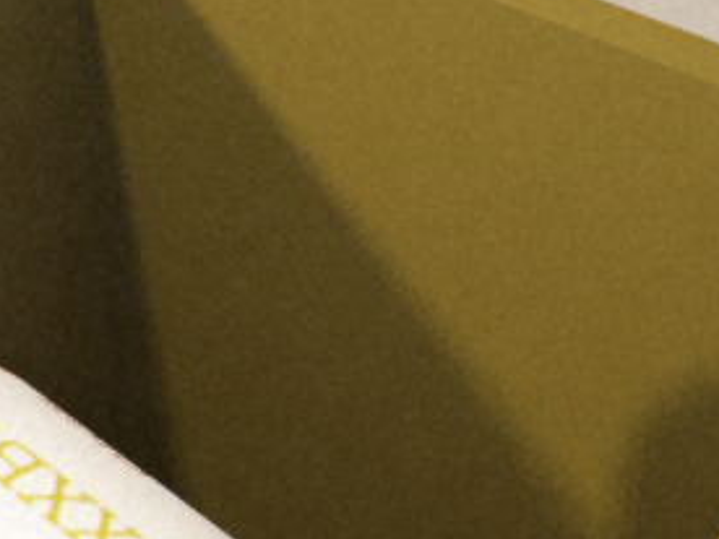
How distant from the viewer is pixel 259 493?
44.0 cm

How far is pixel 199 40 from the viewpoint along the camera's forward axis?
0.371 metres

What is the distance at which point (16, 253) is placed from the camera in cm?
40.2

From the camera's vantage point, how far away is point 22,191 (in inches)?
15.57

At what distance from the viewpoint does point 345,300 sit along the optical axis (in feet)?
1.267

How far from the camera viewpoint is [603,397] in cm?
35.8
